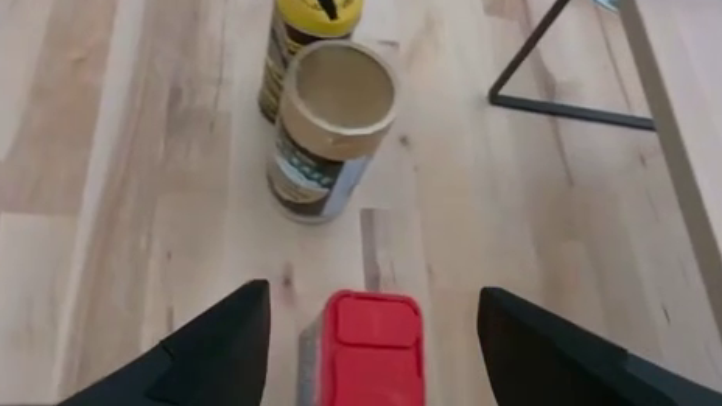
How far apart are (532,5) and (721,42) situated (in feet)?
0.773

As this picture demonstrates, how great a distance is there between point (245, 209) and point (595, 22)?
40.3cm

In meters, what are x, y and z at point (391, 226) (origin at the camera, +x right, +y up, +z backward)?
(0.020, -0.016, -0.352)

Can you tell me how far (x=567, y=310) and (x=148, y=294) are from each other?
0.281m

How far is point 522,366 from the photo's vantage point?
88 mm

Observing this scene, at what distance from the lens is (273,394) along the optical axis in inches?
11.14

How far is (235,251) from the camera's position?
31.4cm

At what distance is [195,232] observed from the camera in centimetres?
31.2

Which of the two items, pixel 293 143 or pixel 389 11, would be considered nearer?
pixel 293 143

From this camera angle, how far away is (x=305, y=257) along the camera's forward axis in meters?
0.325

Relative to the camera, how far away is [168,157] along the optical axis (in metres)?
0.329

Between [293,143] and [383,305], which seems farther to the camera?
[293,143]

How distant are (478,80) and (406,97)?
0.072 meters

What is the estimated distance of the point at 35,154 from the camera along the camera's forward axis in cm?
30.5

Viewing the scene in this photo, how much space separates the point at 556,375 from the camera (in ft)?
0.254

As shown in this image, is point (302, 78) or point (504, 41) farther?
point (504, 41)

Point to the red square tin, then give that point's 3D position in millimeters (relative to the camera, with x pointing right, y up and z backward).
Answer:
(374,364), at (6, -73, -225)

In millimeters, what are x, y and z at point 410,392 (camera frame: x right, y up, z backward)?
(22, -85, -224)
